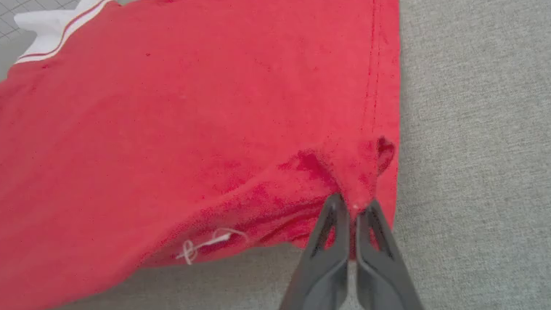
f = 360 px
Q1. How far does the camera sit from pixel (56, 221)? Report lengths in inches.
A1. Approximately 10.6 inches

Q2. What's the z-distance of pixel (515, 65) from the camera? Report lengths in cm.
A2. Approximately 17.9 centimetres

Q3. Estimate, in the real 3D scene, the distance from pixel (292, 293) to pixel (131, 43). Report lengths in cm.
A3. Approximately 32.0 centimetres

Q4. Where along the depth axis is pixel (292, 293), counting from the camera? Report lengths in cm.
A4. Approximately 7.1 centimetres

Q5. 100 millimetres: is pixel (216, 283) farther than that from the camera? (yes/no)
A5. Yes

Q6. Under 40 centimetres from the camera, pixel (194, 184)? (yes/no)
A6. Yes

